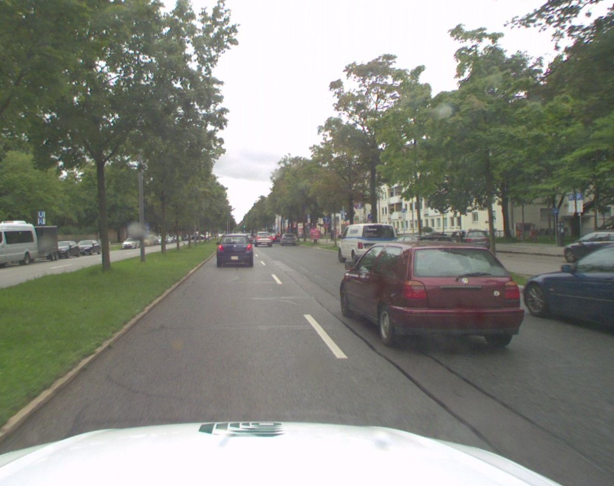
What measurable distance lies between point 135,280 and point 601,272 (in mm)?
10936

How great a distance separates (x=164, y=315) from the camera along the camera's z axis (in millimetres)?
9078

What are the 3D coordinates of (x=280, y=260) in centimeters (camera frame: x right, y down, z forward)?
(-174, 93, 2840)

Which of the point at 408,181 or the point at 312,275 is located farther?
the point at 408,181

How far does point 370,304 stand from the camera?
764 centimetres

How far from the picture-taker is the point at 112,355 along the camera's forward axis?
6031 mm

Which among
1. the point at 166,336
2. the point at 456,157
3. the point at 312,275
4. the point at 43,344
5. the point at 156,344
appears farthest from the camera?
the point at 312,275

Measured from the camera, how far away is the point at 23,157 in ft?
213

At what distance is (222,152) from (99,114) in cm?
1762

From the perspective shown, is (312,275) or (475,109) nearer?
(475,109)

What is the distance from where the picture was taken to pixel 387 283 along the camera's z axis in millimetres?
6872

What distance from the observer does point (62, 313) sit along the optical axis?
7.91 m

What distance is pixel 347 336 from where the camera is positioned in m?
7.63

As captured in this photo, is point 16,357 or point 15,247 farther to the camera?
point 15,247

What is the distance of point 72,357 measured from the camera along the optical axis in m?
5.28

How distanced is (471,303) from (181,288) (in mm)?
9995

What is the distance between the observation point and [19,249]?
2892cm

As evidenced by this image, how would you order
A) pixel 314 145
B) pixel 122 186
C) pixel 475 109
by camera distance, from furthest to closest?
pixel 314 145, pixel 122 186, pixel 475 109

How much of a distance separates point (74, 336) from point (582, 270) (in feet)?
25.6

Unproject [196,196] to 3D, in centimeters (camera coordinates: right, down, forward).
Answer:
(-680, -274, 2955)

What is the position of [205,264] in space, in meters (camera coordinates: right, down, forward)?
(-5.14, 1.05, 24.24)

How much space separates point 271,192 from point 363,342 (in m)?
68.4

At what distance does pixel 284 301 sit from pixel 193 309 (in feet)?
7.22
